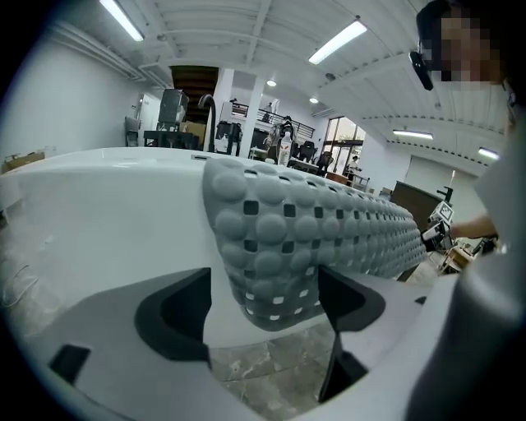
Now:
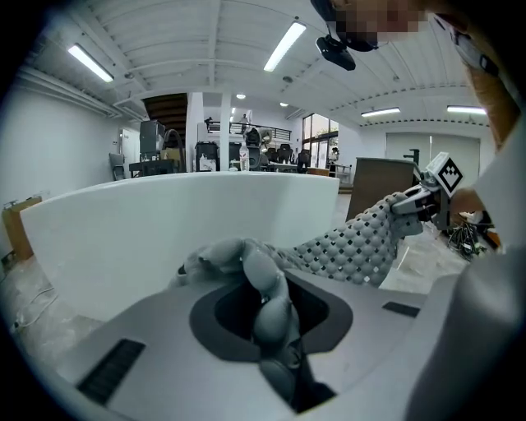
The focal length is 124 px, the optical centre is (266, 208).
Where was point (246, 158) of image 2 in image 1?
[286, 151]
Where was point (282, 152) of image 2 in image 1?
[304, 149]
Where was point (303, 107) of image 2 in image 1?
[334, 108]
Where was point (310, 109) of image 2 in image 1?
[340, 112]
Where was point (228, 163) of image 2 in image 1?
[249, 149]
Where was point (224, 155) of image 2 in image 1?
[246, 140]
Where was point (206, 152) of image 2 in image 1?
[228, 133]
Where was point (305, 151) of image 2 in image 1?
[327, 154]
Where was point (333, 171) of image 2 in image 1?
[350, 180]
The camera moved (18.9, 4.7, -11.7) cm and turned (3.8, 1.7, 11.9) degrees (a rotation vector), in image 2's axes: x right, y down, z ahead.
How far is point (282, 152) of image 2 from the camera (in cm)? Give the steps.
Same point in image 1: (304, 149)
Lens distortion: too large to triangulate
Depth by eye ≈ 374.5 cm
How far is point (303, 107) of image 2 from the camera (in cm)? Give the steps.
Same point in image 1: (334, 108)
Lens distortion: too large to triangulate
Depth by eye ≈ 310.8 cm
